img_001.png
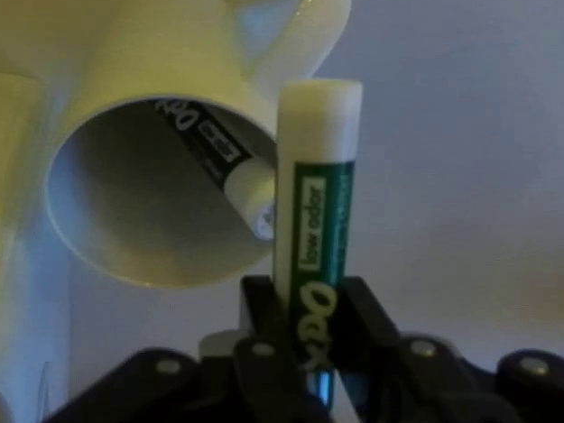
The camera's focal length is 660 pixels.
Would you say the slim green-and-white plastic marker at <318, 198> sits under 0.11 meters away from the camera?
no

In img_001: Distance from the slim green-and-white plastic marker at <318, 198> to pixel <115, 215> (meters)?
approximately 0.117 meters

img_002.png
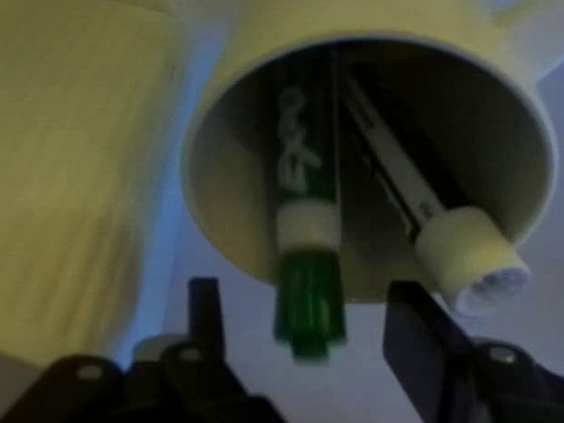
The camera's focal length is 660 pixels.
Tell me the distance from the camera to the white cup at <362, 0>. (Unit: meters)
approximately 0.143 meters

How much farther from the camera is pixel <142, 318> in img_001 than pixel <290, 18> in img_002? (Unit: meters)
0.272 meters

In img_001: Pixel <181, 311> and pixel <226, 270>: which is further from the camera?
pixel <181, 311>

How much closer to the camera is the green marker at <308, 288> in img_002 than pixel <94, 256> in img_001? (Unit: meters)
0.061 meters

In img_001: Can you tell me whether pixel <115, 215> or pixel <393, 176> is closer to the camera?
pixel <115, 215>

